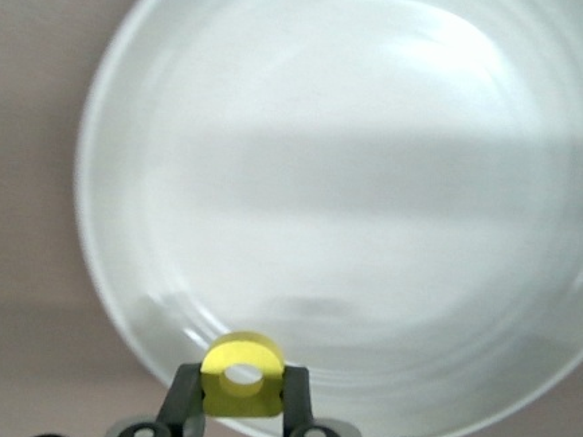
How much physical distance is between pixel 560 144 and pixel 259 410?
139 millimetres

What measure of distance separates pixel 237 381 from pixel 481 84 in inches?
5.10

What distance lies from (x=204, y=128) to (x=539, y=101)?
0.386ft

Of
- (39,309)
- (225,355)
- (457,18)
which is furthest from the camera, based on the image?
(39,309)

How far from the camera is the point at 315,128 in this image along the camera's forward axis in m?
0.185

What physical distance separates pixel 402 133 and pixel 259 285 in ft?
0.256

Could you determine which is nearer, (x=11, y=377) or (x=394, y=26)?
(x=394, y=26)

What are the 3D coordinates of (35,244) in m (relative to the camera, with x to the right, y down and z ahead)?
(-0.097, 0.010, 0.195)

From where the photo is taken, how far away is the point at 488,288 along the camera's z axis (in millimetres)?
208

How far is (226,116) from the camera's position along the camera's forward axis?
7.10 inches

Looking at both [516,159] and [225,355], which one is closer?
[225,355]

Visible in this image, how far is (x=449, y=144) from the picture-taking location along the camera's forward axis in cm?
19.0

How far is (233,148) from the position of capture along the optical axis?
18.5cm

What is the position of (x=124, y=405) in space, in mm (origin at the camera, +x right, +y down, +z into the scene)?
(-71, 79, 220)

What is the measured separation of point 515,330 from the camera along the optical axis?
0.208 meters

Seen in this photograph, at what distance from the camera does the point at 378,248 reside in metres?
0.201

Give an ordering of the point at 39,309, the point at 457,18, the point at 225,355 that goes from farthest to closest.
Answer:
the point at 39,309 → the point at 457,18 → the point at 225,355

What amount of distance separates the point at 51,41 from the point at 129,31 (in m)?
0.041

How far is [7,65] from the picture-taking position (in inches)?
6.87

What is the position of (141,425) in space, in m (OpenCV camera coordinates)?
(-0.035, 0.049, 0.122)

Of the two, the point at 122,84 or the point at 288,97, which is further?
the point at 288,97

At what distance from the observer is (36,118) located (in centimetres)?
18.1

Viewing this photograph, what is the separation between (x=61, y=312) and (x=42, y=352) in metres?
0.021
